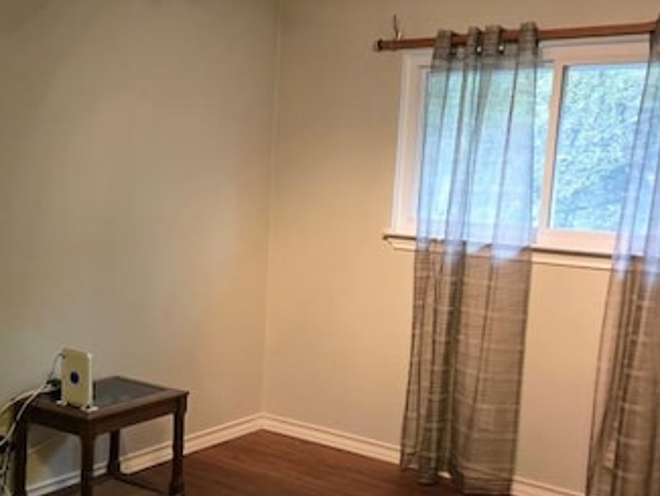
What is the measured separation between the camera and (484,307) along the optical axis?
3.80 m

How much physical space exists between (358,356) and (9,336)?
1781 millimetres

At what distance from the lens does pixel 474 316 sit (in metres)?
3.82

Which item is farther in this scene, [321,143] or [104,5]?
[321,143]

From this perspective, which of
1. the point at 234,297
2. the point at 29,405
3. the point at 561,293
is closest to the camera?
the point at 29,405

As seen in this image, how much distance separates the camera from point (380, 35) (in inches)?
163

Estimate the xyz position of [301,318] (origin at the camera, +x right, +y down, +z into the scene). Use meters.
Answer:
(-0.15, 0.38, 4.47)

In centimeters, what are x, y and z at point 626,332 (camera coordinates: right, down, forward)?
(119, 34, 344)

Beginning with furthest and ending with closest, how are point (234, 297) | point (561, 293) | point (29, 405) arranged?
point (234, 297)
point (561, 293)
point (29, 405)

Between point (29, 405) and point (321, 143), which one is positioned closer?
point (29, 405)

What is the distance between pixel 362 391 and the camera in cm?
428

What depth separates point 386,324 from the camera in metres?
4.19

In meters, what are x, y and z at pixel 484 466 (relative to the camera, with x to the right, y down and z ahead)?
(0.70, 0.99, 3.80)

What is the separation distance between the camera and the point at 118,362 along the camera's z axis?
12.2 feet

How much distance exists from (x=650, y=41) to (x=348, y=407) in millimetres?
2190

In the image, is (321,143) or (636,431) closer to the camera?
(636,431)

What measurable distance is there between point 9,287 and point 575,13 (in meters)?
2.56

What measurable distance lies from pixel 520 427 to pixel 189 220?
1.82m

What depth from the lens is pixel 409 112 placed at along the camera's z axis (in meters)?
4.15

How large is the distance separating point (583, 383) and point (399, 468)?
3.29 feet

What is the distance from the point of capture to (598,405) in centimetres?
353

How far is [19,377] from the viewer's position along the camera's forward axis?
10.7 ft

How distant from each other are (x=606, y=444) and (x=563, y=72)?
5.22ft
